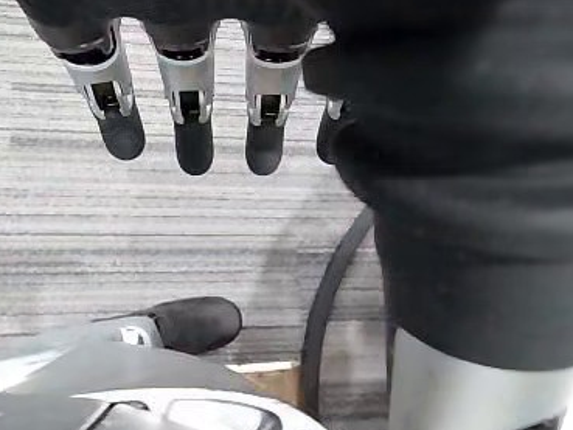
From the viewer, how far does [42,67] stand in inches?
22.06

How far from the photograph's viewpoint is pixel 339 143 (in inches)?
3.04

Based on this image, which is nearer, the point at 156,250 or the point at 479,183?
the point at 479,183

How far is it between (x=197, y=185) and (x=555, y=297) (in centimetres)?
52.6

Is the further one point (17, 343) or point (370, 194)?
point (17, 343)

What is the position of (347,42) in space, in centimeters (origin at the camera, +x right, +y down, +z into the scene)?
(0.7, -2.2, 6.5)

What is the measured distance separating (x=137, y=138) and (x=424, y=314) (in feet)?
0.477

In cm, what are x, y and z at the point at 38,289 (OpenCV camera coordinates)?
(-27.7, 8.2, 49.5)

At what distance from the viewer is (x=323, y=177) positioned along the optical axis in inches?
23.83

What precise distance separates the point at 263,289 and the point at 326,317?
0.271 feet

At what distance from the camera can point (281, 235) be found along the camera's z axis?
57.4cm

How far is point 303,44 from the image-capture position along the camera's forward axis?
150 mm

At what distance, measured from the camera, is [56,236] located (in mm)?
515

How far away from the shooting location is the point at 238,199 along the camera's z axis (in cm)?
57.3

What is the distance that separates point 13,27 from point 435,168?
25.39 inches

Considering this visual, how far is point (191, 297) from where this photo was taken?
52.9cm

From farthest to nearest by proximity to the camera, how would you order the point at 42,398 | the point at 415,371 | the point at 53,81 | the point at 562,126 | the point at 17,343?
the point at 53,81 → the point at 17,343 → the point at 42,398 → the point at 415,371 → the point at 562,126

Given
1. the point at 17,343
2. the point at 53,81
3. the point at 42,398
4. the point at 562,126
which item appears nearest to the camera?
the point at 562,126

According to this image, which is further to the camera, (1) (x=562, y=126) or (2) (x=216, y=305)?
(2) (x=216, y=305)

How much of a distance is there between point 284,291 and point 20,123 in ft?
1.197

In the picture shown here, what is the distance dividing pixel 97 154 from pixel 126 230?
0.097 metres

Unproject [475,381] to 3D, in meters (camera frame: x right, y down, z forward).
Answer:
(0.028, 0.025, 0.070)

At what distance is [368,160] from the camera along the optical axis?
0.224 feet
